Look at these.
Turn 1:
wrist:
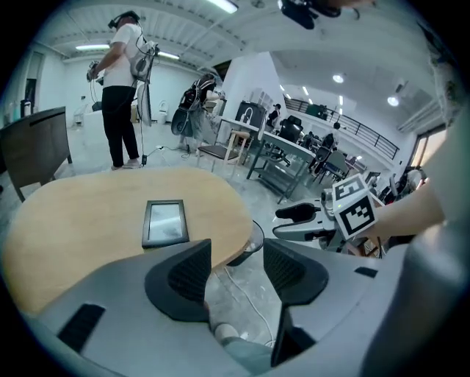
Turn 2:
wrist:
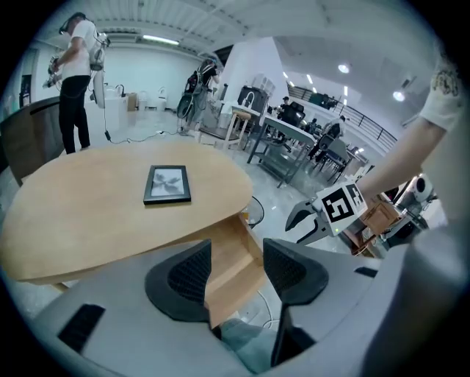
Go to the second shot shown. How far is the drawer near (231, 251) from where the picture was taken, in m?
0.32 m
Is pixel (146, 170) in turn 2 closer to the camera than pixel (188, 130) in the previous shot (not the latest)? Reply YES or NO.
YES
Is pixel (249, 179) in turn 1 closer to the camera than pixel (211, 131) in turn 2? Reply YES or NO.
NO
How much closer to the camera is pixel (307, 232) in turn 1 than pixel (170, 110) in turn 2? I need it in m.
3.61 m
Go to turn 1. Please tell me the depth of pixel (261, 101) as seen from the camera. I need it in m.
3.24 m
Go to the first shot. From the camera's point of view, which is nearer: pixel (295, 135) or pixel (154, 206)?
Pixel (154, 206)
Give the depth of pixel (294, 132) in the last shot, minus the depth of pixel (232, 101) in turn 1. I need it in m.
-0.96 m
